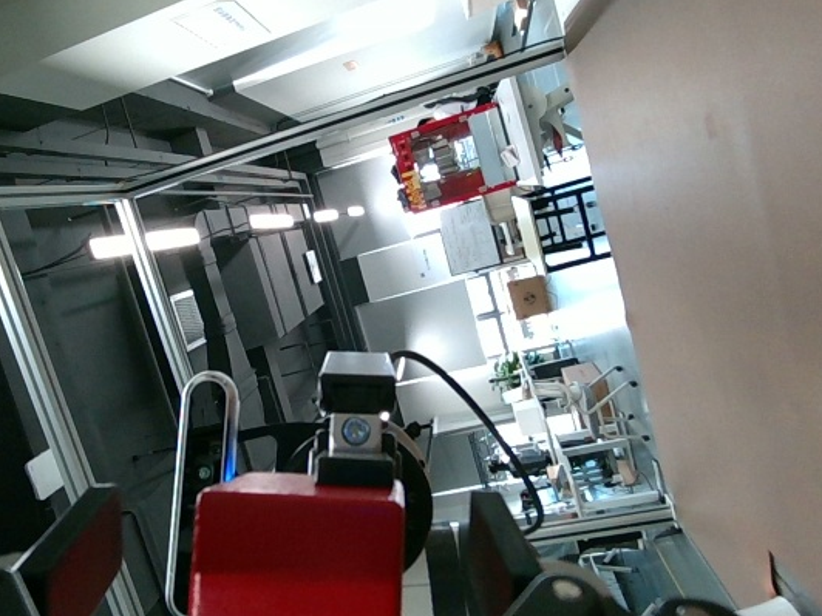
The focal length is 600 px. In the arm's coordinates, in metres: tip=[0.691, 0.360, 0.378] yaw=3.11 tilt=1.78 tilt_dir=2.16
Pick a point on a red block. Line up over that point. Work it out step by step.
Red block: pixel (297, 570)
Where the gripper would land: (301, 504)
Error right in the image ≈ 0.017 m
Error up in the image ≈ 0.012 m (as if seen from straight overhead; perspective puts the point's pixel below the landing spot)
Image right, in the arm's axes = (cos(yaw), sin(yaw)) = (cos(3.11), sin(3.11)) = (-1.000, 0.032)
Image up, in the arm's axes = (-sin(yaw), cos(yaw)) = (-0.032, -1.000)
Move = error right × image right + error up × image up = 0.017 × (-1.000, 0.032) + 0.012 × (-0.032, -1.000) = (-0.017, -0.011) m
Goal = tip + move = (0.691, 0.360) + (-0.017, -0.011) = (0.674, 0.349) m
Length of the move = √((-0.017)² + (-0.011)²) = 0.02025 m
Lined up before the move (within 0.02 m)? 0.02025 ≥ 0.02, so no
